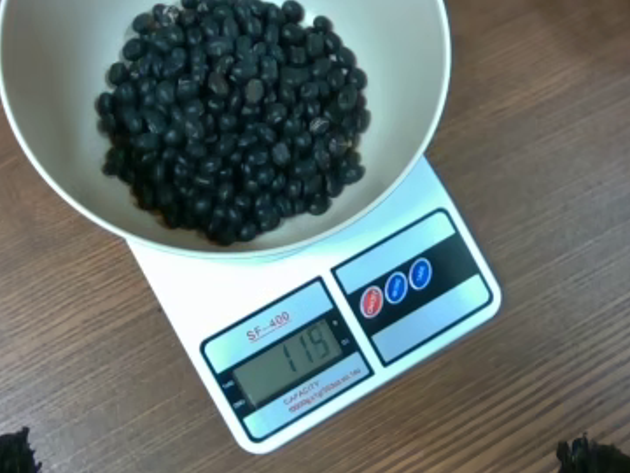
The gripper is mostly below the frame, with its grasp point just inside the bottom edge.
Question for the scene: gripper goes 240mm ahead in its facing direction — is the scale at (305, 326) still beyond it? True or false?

False

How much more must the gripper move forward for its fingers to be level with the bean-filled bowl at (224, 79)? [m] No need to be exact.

Something like 0.20m.

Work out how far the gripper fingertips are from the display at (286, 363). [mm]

The gap is 183mm.

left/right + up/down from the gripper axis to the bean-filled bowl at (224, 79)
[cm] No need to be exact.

Go 4cm to the left and 4cm up.

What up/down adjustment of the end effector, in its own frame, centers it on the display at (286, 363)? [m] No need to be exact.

It's 0.09m down.

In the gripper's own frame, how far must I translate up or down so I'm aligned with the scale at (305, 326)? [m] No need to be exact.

The gripper should go 0.08m down.

